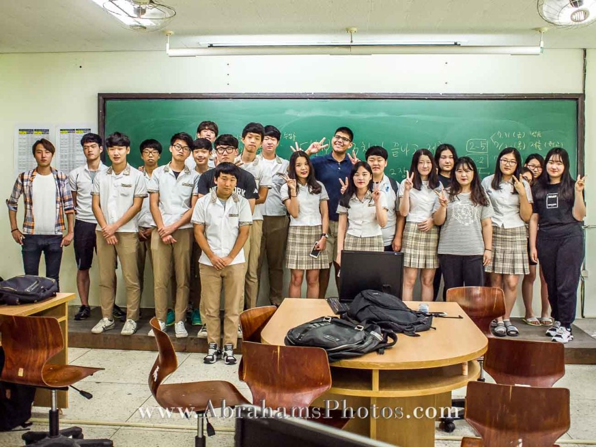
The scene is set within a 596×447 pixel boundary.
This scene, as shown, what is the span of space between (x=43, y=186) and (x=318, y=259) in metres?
2.56

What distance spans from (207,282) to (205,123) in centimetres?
167

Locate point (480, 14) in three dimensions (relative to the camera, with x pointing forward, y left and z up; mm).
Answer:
(4273, -1479, 1695)

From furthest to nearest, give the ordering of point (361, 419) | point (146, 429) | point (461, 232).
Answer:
point (461, 232) → point (146, 429) → point (361, 419)

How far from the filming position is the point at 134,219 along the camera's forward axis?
4.63m

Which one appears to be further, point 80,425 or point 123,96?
point 123,96

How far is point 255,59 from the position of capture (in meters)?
5.33

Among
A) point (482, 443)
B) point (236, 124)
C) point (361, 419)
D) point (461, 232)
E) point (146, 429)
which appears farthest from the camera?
point (236, 124)

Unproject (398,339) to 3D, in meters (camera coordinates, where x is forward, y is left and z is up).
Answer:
(2.42, -0.46, -0.53)

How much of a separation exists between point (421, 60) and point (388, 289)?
310cm

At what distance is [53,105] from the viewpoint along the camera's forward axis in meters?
5.50

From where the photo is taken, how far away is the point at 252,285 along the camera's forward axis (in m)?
4.64

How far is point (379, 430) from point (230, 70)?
401 cm

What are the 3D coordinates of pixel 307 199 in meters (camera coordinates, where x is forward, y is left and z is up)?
(4.51, -0.08, 0.20)

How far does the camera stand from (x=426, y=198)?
4488 mm

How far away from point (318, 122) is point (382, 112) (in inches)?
25.2

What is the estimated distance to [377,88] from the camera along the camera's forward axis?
5.25 meters

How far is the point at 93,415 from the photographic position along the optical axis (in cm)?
324

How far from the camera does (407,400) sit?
2.44 meters

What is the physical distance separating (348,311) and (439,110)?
3156 millimetres

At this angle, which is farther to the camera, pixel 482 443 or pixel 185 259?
pixel 185 259

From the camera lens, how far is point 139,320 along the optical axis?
496cm

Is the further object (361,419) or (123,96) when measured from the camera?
(123,96)
